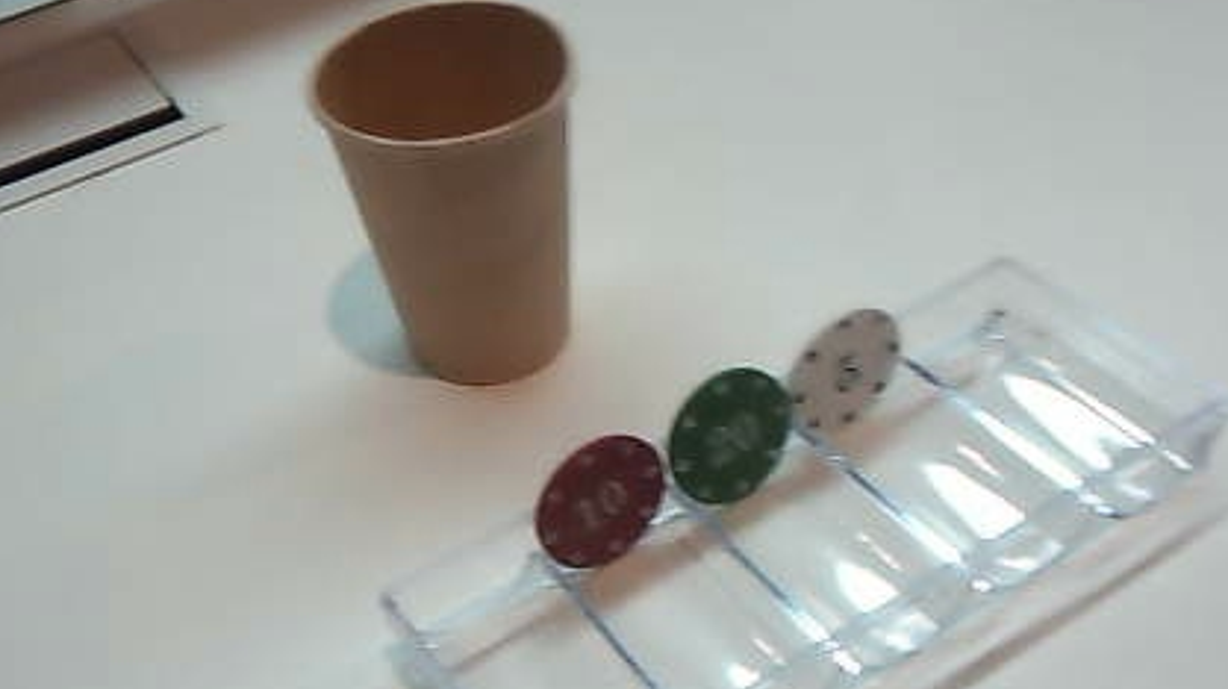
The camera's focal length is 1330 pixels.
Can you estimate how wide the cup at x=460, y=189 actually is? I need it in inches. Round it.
Something like 2 inches.
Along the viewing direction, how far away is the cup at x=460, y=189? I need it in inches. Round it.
The cup at x=460, y=189 sits about 14 inches away.
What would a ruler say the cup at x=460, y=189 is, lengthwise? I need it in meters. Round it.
around 0.11 meters
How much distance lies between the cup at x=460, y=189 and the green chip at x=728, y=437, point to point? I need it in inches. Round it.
It comes to 4 inches.
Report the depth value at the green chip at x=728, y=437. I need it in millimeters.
346 millimeters.
